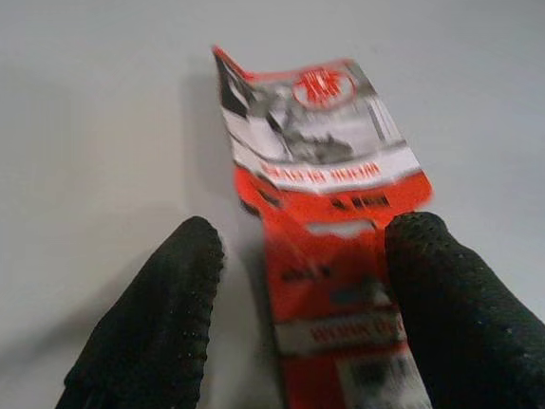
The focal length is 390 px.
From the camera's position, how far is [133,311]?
0.220ft

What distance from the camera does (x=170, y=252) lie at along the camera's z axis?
0.264 feet

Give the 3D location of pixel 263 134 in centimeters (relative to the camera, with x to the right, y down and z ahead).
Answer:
(-0.3, -2.6, 14.2)

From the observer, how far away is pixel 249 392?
0.097 metres

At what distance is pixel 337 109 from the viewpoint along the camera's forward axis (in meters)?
0.153

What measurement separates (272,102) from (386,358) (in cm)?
10.2

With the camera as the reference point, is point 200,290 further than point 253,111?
No

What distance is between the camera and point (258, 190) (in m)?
0.124

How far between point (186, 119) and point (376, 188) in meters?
0.081

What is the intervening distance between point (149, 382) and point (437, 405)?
0.052 metres

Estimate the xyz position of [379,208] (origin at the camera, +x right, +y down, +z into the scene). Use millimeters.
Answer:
(34, 1, 123)

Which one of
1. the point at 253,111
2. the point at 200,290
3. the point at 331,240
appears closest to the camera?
the point at 200,290

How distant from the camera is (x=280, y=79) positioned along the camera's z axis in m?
0.162

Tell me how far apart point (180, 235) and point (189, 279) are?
16 millimetres

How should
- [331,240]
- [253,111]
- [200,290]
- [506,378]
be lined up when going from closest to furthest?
[506,378], [200,290], [331,240], [253,111]

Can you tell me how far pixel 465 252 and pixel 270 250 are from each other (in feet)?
0.175

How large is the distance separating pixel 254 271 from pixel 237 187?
2.7 centimetres

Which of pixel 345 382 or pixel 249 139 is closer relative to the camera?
pixel 345 382

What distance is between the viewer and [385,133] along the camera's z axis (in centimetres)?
14.5

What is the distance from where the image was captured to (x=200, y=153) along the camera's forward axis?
14.8 centimetres

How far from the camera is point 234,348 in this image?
0.338 feet

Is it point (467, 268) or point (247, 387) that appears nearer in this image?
point (467, 268)

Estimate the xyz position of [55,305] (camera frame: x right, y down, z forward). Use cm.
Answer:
(-6.0, 2.8, 10.7)
